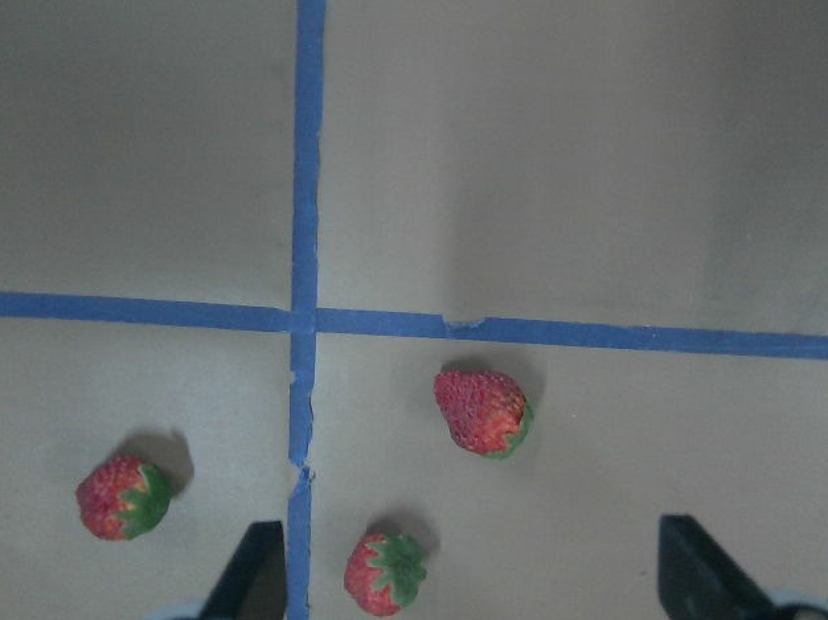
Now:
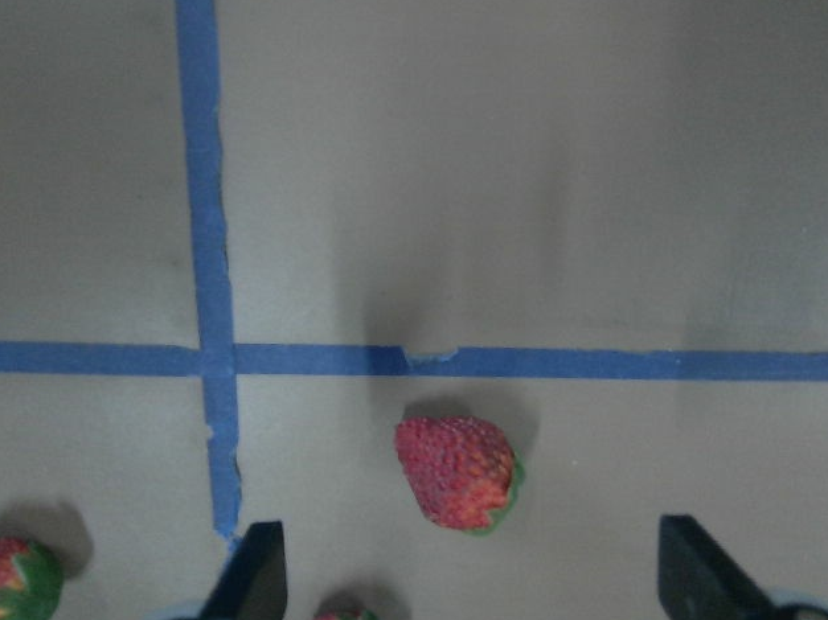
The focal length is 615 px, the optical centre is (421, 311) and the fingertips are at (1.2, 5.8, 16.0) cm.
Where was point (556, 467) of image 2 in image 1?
[559, 417]
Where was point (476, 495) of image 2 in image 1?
[496, 422]
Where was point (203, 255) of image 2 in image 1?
[299, 240]
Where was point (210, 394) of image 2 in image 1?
[296, 347]
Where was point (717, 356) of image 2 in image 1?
[685, 332]
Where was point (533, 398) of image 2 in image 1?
[541, 360]
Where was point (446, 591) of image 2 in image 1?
[468, 520]
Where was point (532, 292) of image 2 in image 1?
[542, 277]
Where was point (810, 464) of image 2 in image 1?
[763, 426]
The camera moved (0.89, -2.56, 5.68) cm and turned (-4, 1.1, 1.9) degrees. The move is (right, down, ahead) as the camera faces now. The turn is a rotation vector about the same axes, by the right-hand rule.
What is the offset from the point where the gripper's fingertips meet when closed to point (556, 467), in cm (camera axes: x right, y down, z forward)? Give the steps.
In image 1: (559, 417)
Lens distortion: small
Corrected for the turn = (559, 417) rotated by (4, -1.1, -1.9) degrees = (548, 369)
Parallax in y = 369 - 467 = -98 px
Pixels from centre = 369 - 311 = 58 px
Depth = (focal length × move down - pixels from centre × move ahead) / parallax = (615 × (-2.56) - 58 × 5.68) / (-98) = (-1574.4 - 329.44) / (-98) = -1903.84 / (-98) = 19.4 cm
Right of the camera = (x - centre x) × depth / focal length = (556 - 421) × 19.4 / 615 = 4.3 cm
Down from the camera = (y - centre y) × depth / focal length = (467 - 311) × 19.4 / 615 = 4.9 cm
From the fingertips = (right, down, depth) - fingertips = (4.3, 4.9, 19.4) - (1.2, 5.8, 16.0) = (3.1, -0.9, 3.4) cm
If I closed now, would that point be between the fingertips? no
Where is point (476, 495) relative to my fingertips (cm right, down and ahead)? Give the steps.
In image 1: (496, 422)
Lens distortion: small
Corrected for the turn = (496, 422) rotated by (4, -1.1, -1.9) degrees = (486, 376)
Parallax in y = 376 - 495 = -119 px
Pixels from centre = 376 - 311 = 65 px
Depth = (focal length × move down - pixels from centre × move ahead) / parallax = (615 × (-2.56) - 65 × 5.68) / (-119) = (-1574.4 - 369.2) / (-119) = -1943.6 / (-119) = 16.3 cm
Right of the camera = (x - centre x) × depth / focal length = (476 - 421) × 16.3 / 615 = 1.5 cm
Down from the camera = (y - centre y) × depth / focal length = (495 - 311) × 16.3 / 615 = 4.9 cm
From the fingertips = (right, down, depth) - fingertips = (1.5, 4.9, 16.3) - (1.2, 5.8, 16.0) = (0.3, -0.9, 0.3) cm
If I closed now, would that point be between the fingertips? yes
